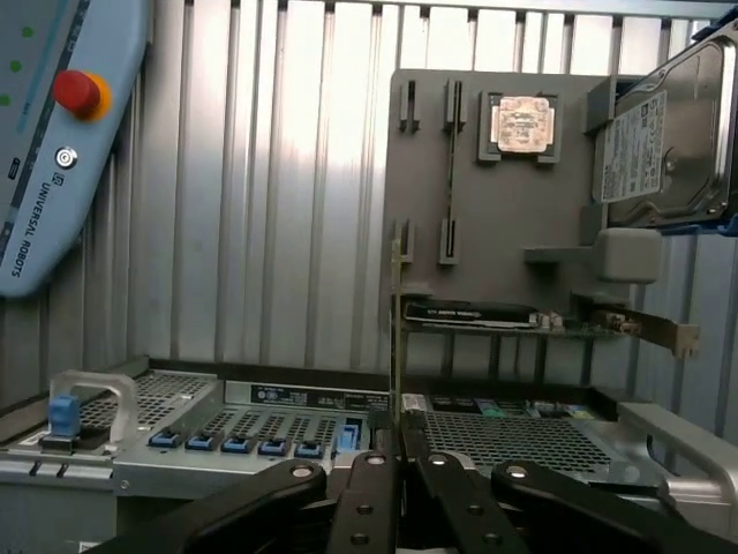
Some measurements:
Question: Estimate depth: the point at x=400, y=208. Report lengths in cm. A rough figure will do.
Answer: approx. 38 centimetres

Question: When you look at this picture and think about how far things are from the camera, which would you say is nearer, the point at x=603, y=143 or the point at x=277, y=447?
Answer: the point at x=277, y=447

Question: In this picture, how far from the camera is the point at x=95, y=36 (cm)? A rough figure will do.
Answer: approx. 35 centimetres

Question: How much farther than the point at x=391, y=511 is the point at x=107, y=216 from the camera (cm)? A rough figure will do.
Answer: approx. 31 centimetres

Question: Can you tell how far the point at x=256, y=147 is from the camera (cm)? A rough figure will do.
Answer: approx. 39 centimetres

